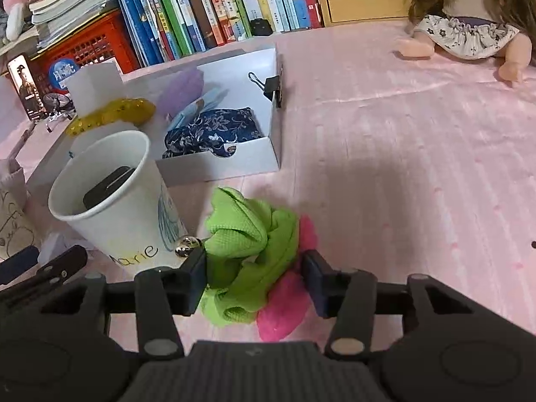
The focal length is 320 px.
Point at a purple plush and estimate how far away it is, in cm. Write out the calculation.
Pixel: (186, 86)
Edge pixels: (156, 110), (203, 73)
Apparent span = √((203 − 156)² + (110 − 73)²) = 60 px
Physical span ≈ 6.8 cm
Distance = focal length × physical span / apparent span = 320 × 6.8 / 60 = 36.3 cm
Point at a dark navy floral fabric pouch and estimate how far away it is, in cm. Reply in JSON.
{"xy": [215, 128], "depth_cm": 27.4}
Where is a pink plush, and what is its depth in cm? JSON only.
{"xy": [286, 306], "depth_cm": 13.2}
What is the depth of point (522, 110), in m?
0.233
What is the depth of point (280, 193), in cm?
24.7
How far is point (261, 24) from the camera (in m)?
0.556
